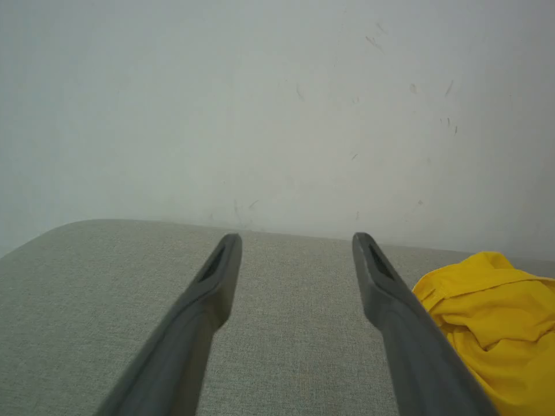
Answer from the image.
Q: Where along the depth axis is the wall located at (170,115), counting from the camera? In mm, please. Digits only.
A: 568
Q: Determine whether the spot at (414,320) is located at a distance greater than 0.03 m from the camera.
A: Yes
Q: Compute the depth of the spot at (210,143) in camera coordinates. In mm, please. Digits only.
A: 580
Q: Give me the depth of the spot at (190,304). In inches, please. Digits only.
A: 3.1
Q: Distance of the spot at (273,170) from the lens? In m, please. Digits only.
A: 0.585
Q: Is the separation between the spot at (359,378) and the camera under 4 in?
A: No
